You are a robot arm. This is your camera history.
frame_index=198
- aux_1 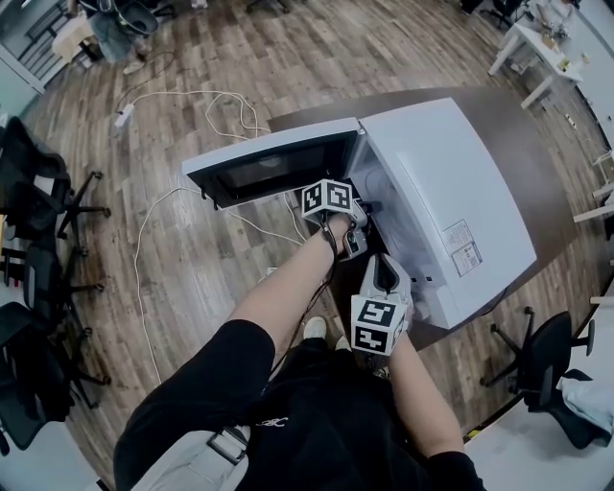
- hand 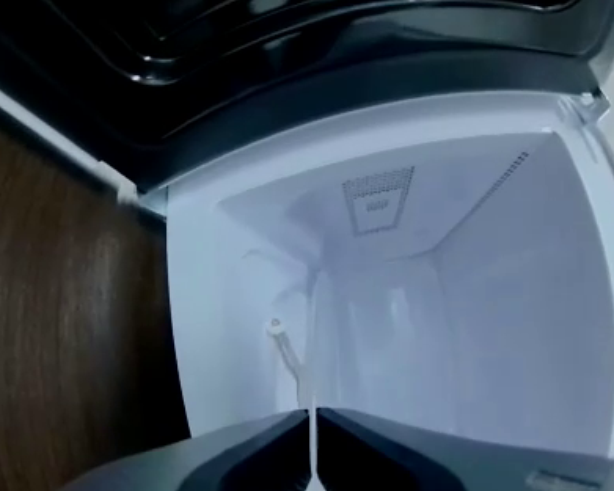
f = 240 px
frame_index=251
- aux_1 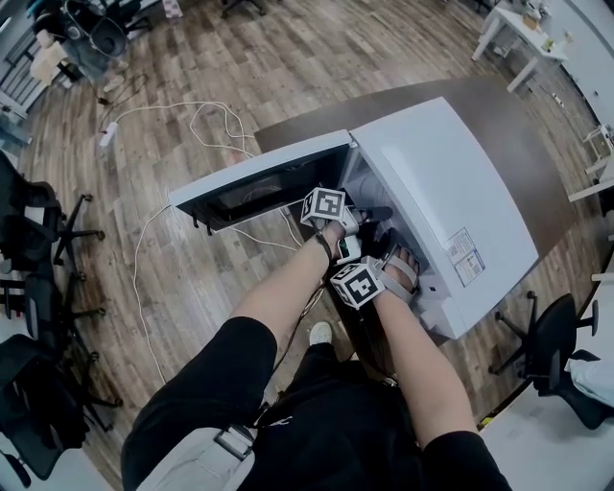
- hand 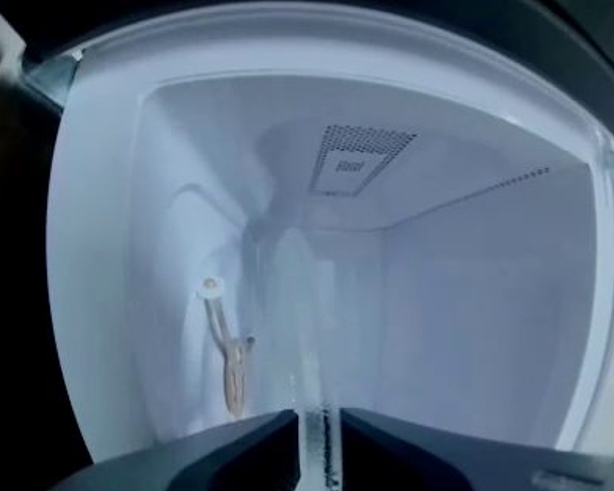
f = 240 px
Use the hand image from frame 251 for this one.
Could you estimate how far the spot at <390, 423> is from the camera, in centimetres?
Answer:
7.0 cm.
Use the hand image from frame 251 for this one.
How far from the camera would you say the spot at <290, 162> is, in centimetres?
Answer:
16.6 cm.
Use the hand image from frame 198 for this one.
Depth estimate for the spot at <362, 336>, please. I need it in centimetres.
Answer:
31.4 cm.
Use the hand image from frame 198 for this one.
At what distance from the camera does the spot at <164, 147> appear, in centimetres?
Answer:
8.9 cm.
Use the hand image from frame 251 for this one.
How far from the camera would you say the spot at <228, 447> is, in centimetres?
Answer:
5.6 cm.
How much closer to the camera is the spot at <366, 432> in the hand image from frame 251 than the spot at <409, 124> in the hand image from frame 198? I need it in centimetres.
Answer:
2.6 cm.
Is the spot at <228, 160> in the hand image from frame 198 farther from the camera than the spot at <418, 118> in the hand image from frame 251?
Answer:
Yes.
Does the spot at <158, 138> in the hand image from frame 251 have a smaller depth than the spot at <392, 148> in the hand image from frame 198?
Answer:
Yes.
